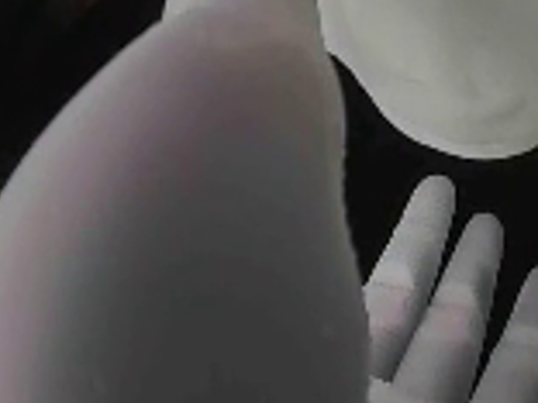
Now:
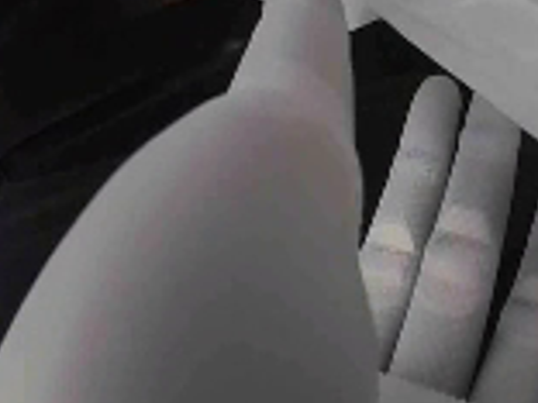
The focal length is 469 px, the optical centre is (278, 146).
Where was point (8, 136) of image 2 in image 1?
out of view
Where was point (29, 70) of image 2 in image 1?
out of view
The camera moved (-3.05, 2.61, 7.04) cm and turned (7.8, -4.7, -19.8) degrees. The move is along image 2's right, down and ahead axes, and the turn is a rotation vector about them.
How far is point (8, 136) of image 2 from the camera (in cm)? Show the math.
Match in image 1: out of view, so can't triangulate
Estimated depth ≈ 140.2 cm
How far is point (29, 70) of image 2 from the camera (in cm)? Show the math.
Match in image 1: out of view, so can't triangulate
Estimated depth ≈ 128.4 cm
